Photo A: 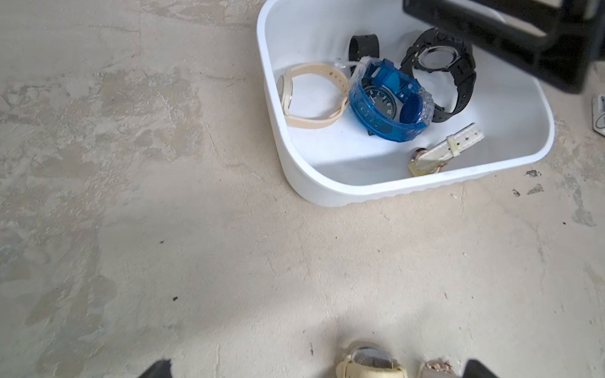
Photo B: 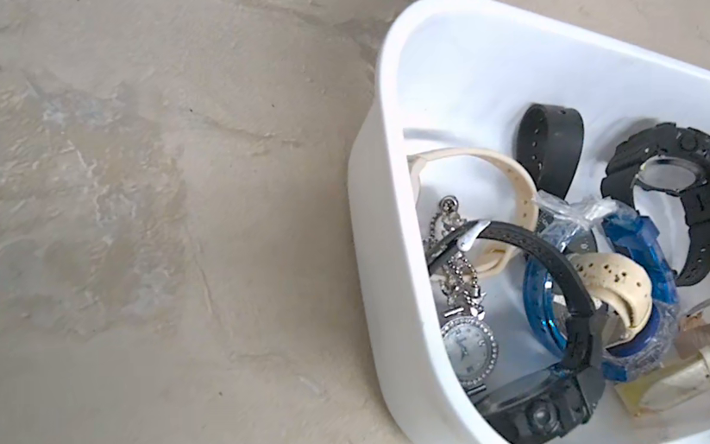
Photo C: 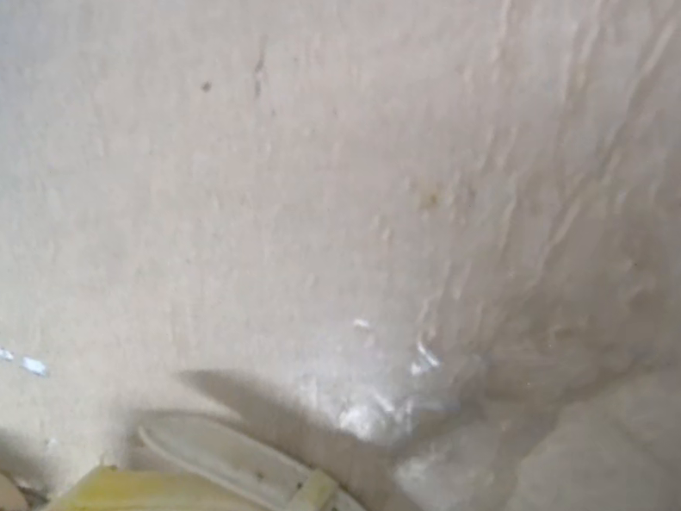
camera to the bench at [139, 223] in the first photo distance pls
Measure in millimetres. Around 215 millimeters.
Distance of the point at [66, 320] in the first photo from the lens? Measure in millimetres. I'd say 187 millimeters.
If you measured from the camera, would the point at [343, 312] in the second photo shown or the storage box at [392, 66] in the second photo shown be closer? The storage box at [392, 66] in the second photo shown is the nearer one.
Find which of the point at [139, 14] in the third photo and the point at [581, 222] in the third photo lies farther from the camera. The point at [139, 14] in the third photo, by depth.
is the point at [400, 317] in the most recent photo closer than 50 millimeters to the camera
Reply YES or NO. NO
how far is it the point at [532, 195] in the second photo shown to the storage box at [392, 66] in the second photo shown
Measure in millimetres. Straight line: 88 millimeters.
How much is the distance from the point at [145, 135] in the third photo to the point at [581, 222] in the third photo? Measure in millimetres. About 78 millimeters, straight-line.
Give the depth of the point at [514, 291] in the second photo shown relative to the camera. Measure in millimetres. The depth is 249 millimeters.
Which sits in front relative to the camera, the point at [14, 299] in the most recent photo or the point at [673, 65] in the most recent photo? the point at [673, 65] in the most recent photo
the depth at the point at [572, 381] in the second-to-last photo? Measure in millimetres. About 182 millimeters.
